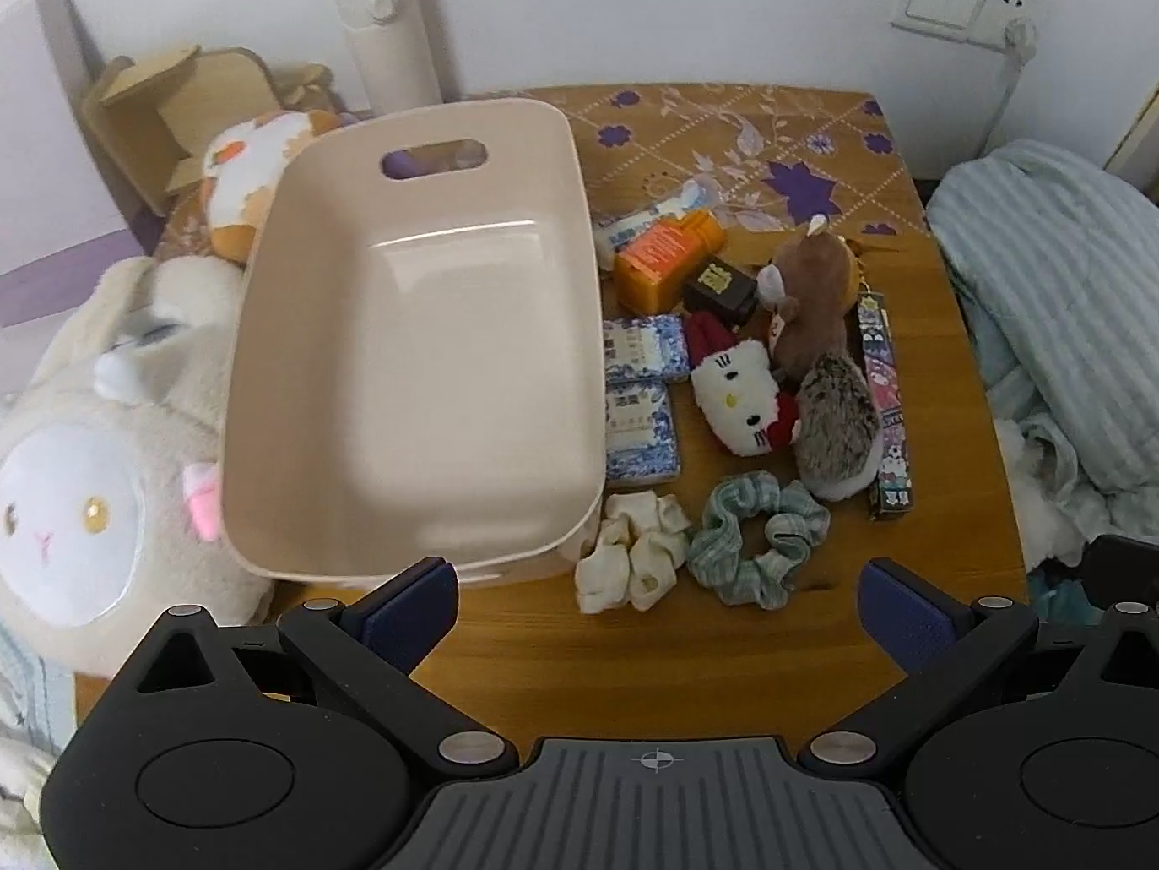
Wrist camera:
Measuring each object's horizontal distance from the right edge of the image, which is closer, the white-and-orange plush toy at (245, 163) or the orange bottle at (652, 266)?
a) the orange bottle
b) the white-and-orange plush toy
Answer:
a) the orange bottle
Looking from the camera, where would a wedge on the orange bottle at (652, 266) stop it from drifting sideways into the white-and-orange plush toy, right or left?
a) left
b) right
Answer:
a) left
